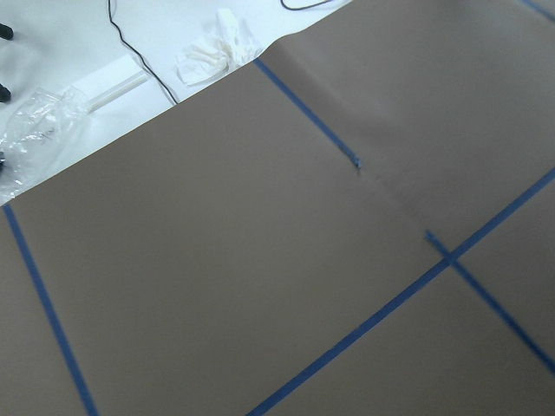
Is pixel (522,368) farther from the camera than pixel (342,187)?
No.
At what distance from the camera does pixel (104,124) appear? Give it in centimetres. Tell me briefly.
Somewhere near 69.3 centimeters.
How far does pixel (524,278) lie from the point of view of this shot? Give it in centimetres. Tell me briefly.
Depth: 44.2 centimeters.
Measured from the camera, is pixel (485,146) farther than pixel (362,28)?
No.
